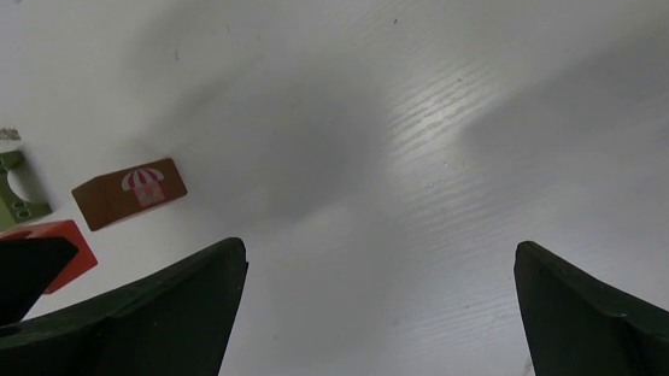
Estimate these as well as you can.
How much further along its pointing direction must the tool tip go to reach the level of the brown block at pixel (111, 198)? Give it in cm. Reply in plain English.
Still 10.1 centimeters.

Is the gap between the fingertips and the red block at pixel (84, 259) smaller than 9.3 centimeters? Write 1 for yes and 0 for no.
0

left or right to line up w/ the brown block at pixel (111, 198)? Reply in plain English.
My answer: left.

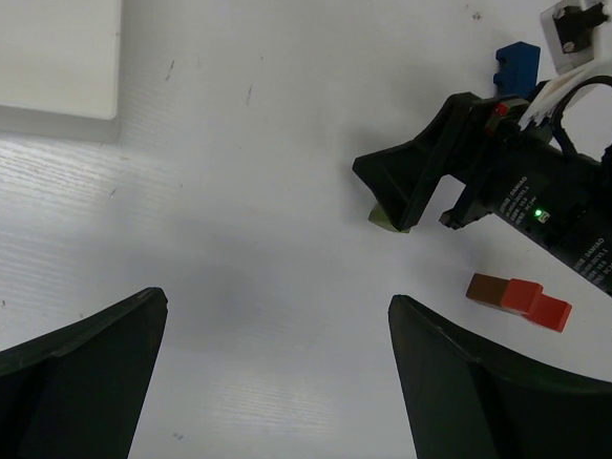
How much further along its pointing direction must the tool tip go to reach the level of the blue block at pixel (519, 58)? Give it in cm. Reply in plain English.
Still 33.8 centimeters.

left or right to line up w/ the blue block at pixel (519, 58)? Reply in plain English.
My answer: right.

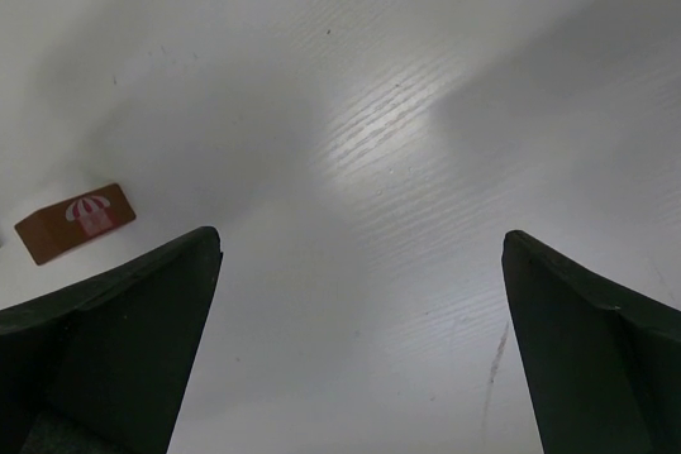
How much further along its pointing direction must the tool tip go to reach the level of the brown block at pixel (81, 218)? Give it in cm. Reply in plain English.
Still 9.9 centimeters.

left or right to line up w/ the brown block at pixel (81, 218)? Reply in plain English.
My answer: left.

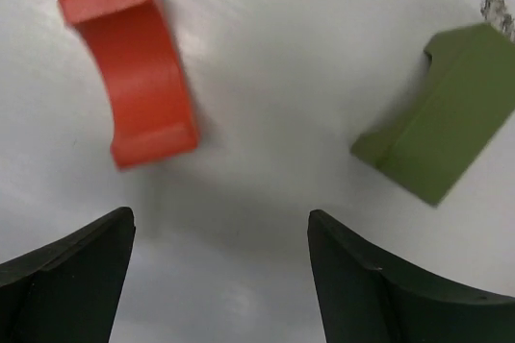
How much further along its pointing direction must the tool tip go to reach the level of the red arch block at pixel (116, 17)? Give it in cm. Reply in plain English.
Still 3.5 centimeters.

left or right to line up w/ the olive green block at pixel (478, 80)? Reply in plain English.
My answer: right.

